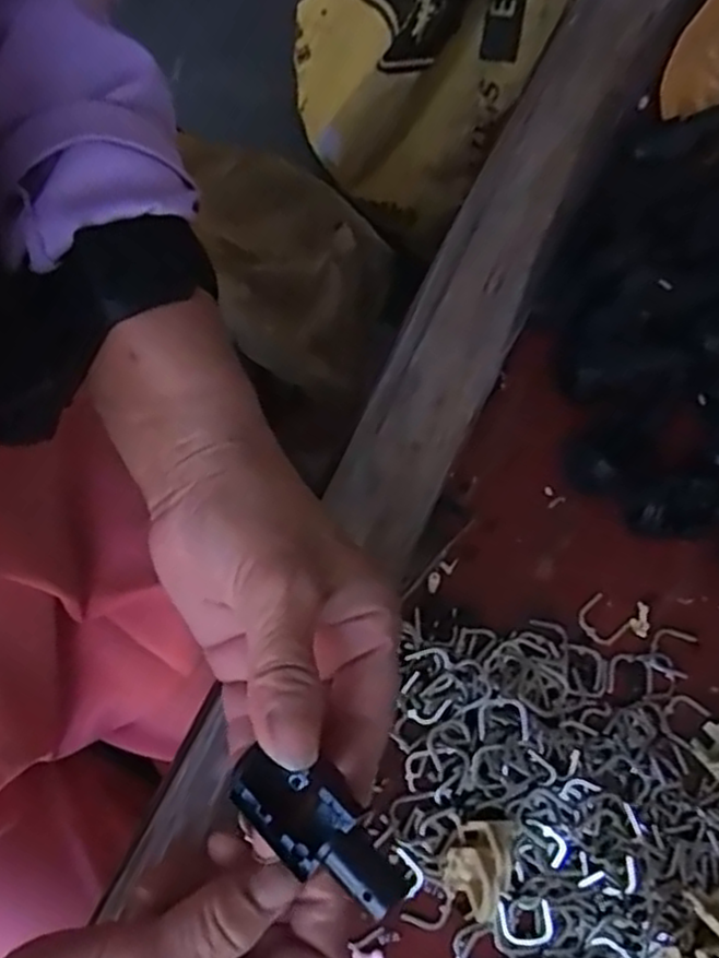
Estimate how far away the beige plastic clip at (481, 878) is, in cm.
29.9
